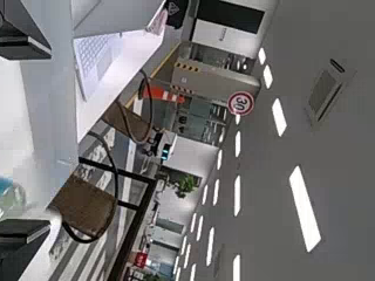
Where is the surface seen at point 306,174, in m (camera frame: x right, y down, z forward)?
(1.617, 0.457, 3.589)

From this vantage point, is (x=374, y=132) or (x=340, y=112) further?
(x=340, y=112)

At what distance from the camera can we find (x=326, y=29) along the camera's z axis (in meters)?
4.393

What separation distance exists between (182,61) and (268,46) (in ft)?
10.304

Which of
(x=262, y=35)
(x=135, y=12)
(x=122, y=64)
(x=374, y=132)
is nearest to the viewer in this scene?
(x=135, y=12)

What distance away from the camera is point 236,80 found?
802.0cm

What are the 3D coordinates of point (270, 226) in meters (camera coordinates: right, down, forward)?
(1.339, 1.409, 4.245)

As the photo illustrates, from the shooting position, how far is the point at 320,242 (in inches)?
112.12

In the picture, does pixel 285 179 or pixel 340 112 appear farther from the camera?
pixel 285 179

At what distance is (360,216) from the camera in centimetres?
240.5

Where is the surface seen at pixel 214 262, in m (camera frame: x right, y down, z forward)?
(0.694, 3.285, 6.847)

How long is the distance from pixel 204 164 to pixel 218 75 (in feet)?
16.080

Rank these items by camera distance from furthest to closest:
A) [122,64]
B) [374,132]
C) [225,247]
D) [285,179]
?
[225,247] > [285,179] > [374,132] > [122,64]

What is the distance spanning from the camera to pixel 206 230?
28.716 ft

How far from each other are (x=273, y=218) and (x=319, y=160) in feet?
4.479

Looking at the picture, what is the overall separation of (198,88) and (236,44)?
3.516 m

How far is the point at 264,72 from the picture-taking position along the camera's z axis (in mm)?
8187

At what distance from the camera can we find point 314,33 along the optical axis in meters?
4.919

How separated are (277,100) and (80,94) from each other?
18.716 ft

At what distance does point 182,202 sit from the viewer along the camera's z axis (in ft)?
36.011

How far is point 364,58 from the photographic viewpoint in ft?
10.026

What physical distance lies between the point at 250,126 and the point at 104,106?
23.233 feet

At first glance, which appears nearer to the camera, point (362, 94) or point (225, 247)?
point (362, 94)
